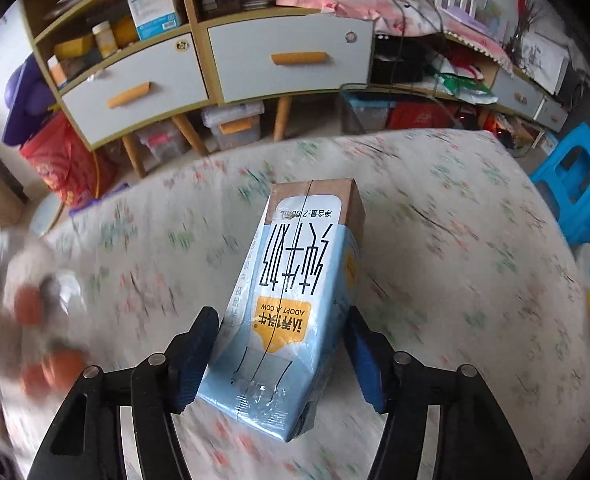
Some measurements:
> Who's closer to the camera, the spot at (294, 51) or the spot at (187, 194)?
spot at (187, 194)
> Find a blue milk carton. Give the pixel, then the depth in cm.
(300, 282), 9.0 cm
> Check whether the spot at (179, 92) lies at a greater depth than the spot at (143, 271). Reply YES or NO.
YES
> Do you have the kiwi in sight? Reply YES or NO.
NO
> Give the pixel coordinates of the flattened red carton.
no flattened red carton in this image
